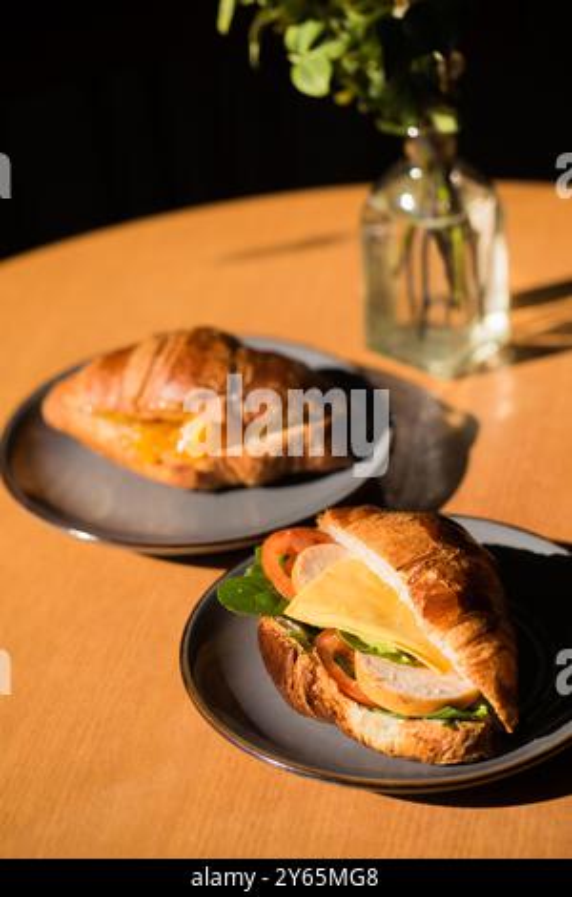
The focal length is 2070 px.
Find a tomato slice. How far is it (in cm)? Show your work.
Location: (338, 665)
Edges: (321, 632), (365, 705)
Apparent size = √((365 - 321)² + (705 - 632)²) = 85 px
Actual size ≈ 3.8 cm
Distance = focal length × actual size / apparent size = 2070 × 3.8 / 85 = 92.5 cm
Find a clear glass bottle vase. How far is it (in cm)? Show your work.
Location: (435, 262)
Edges: (426, 134), (445, 376)
Apparent size = √((445 - 426)² + (376 - 134)²) = 243 px
Actual size ≈ 14.1 cm
Distance = focal length × actual size / apparent size = 2070 × 14.1 / 243 = 120.1 cm
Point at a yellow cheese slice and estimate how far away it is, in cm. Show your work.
Location: (363, 611)
Edges: (307, 584), (450, 665)
Apparent size = √((450 - 307)² + (665 - 584)²) = 164 px
Actual size ≈ 7.3 cm
Distance = focal length × actual size / apparent size = 2070 × 7.3 / 164 = 92.1 cm
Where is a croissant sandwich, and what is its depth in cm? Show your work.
Location: (161, 417)
Edges: (46, 397), (347, 458)
Apparent size = √((347 - 46)² + (458 - 397)²) = 307 px
Actual size ≈ 16.8 cm
Distance = focal length × actual size / apparent size = 2070 × 16.8 / 307 = 113.3 cm
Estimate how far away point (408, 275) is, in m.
1.204
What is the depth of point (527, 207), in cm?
141.1
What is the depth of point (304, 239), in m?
1.404
